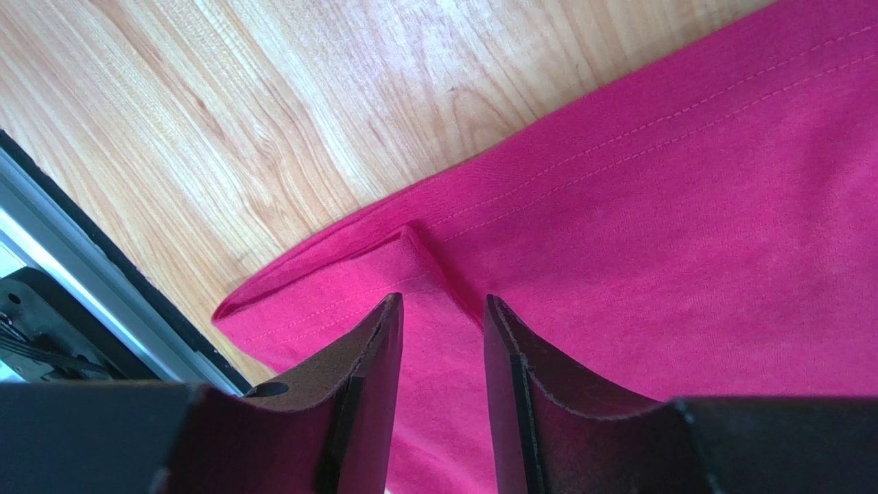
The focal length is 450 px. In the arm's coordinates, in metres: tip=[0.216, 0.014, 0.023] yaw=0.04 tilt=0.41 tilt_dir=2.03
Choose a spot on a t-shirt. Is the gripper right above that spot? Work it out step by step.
T-shirt: pixel (670, 206)
Spot straight below the gripper: (449, 289)
Offset right in the image ≈ 0.068 m
Offset up in the image ≈ 0.036 m
Image right, in the arm's axes = (cos(yaw), sin(yaw)) = (cos(0.04), sin(0.04)) = (0.999, 0.040)
Image up, in the arm's axes = (-sin(yaw), cos(yaw)) = (-0.040, 0.999)
Move = offset right × image right + offset up × image up = 0.068 × (0.999, 0.040) + 0.036 × (-0.040, 0.999) = (0.066, 0.039) m
New position = tip + move = (0.216, 0.014) + (0.066, 0.039) = (0.282, 0.053) m
Length of the move = √(0.066² + 0.039²) = 0.077 m
Lined up (within 0.02 m)? 0.077 ≥ 0.02, so no
